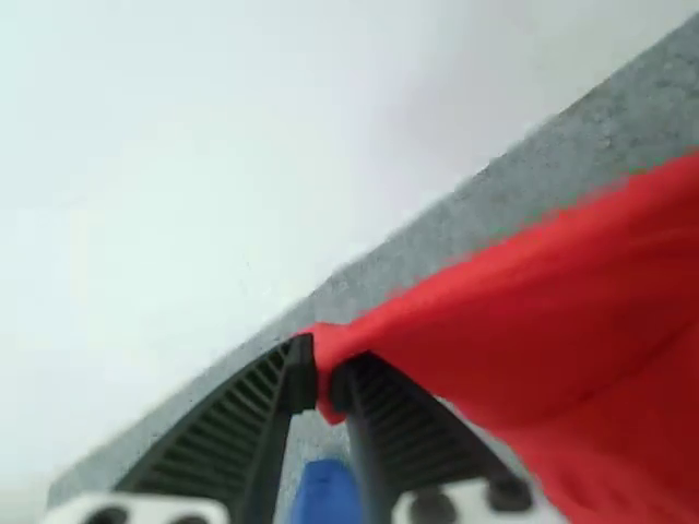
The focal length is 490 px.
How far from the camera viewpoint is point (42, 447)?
0.469 m

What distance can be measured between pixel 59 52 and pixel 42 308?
193 mm

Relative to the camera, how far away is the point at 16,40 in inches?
8.53

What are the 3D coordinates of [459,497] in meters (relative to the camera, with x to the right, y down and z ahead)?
(0.017, 0.035, 0.074)

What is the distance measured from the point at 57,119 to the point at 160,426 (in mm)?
278

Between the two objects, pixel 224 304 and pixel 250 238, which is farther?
pixel 224 304

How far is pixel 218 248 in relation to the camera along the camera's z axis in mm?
344

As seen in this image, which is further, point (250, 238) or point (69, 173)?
point (250, 238)

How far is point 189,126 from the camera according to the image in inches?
10.65

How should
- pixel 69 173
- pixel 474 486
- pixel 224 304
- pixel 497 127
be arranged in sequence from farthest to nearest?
pixel 224 304 > pixel 497 127 > pixel 69 173 > pixel 474 486

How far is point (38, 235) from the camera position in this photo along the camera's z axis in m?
0.299

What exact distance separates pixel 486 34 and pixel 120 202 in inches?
9.10

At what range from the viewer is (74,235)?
30.6 centimetres

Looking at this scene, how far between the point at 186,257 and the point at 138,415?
19.2cm

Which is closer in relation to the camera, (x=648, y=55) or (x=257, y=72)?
(x=257, y=72)

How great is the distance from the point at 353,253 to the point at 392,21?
163 millimetres

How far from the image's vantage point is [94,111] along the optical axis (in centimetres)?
25.2

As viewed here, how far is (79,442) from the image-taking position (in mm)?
478

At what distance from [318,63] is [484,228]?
139 millimetres

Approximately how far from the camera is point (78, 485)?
0.470 meters

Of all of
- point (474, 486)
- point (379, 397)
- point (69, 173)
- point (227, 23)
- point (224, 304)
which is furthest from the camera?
point (224, 304)

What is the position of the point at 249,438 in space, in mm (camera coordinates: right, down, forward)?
(-18, 33, 92)

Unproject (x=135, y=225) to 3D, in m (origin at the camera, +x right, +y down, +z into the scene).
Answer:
(-0.134, -0.024, 0.313)
